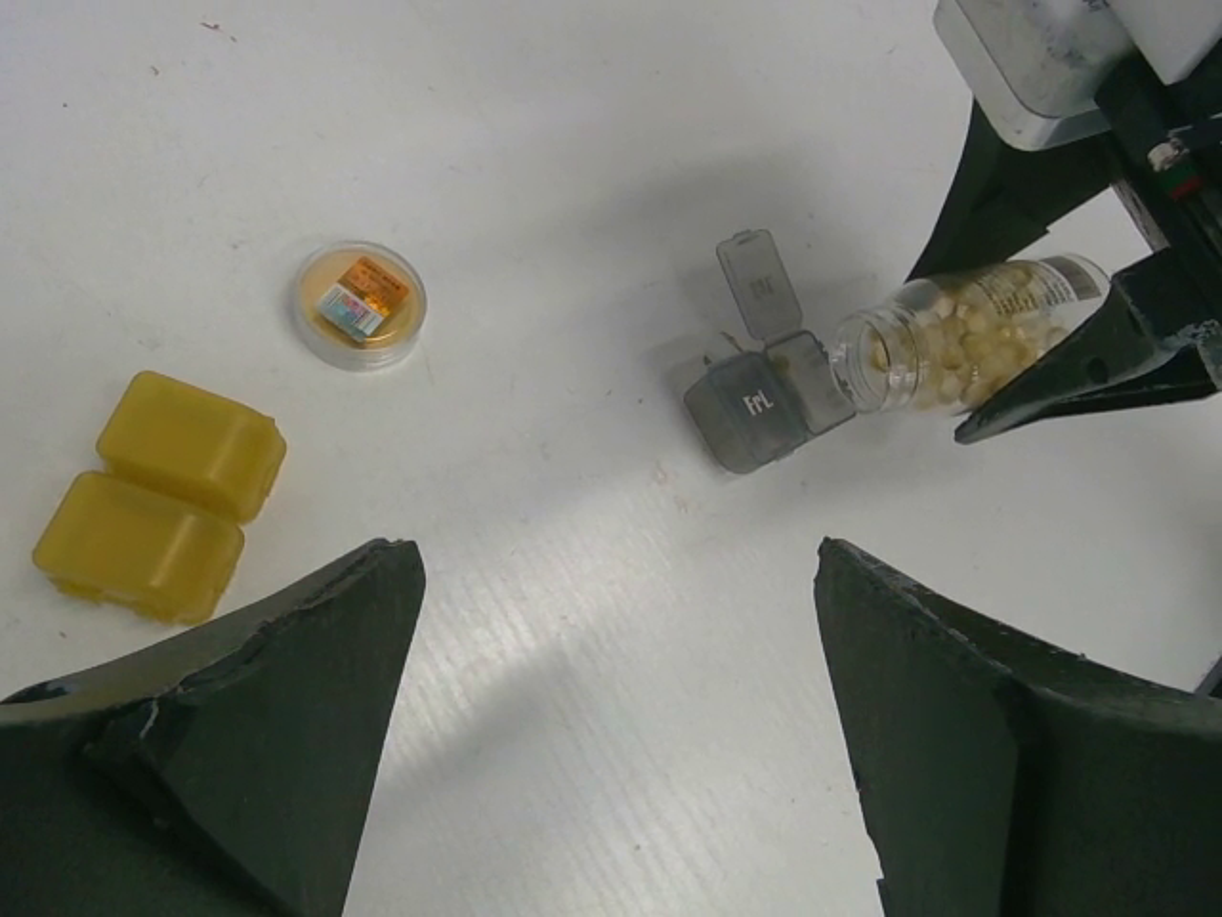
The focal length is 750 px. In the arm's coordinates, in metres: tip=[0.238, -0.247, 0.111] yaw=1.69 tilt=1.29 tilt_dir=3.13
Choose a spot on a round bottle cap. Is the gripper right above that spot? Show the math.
Round bottle cap: at (358, 295)
Spot straight below the gripper: (497, 629)
Error right in the picture ≈ -0.054 m
Error up in the picture ≈ 0.094 m
Picture right, in the arm's axes = (cos(yaw), sin(yaw)) = (cos(1.69), sin(1.69)) = (-0.119, 0.993)
Picture up, in the arm's axes = (-sin(yaw), cos(yaw)) = (-0.993, -0.119)
Move = error right × picture right + error up × picture up = -0.054 × (-0.119, 0.993) + 0.094 × (-0.993, -0.119) = (-0.087, -0.065) m
New position = tip + move = (0.238, -0.247) + (-0.087, -0.065) = (0.151, -0.312) m
Distance to move = √((-0.087)² + (-0.065)²) = 0.109 m
Lined up (within 0.02 m)? 0.109 ≥ 0.02, so no
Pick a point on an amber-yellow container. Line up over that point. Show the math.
Amber-yellow container: at (121, 543)
Spot straight below the gripper: (497, 629)
Error right in the picture ≈ -0.099 m
Error up in the picture ≈ 0.009 m
Picture right, in the arm's axes = (cos(yaw), sin(yaw)) = (cos(1.69), sin(1.69)) = (-0.119, 0.993)
Picture up, in the arm's axes = (-sin(yaw), cos(yaw)) = (-0.993, -0.119)
Move = error right × picture right + error up × picture up = -0.099 × (-0.119, 0.993) + 0.009 × (-0.993, -0.119) = (0.003, -0.099) m
New position = tip + move = (0.238, -0.247) + (0.003, -0.099) = (0.241, -0.346) m
Distance to move = √(0.003² + (-0.099)²) = 0.099 m
Lined up before moving (within 0.02 m)? 0.099 ≥ 0.02, so no
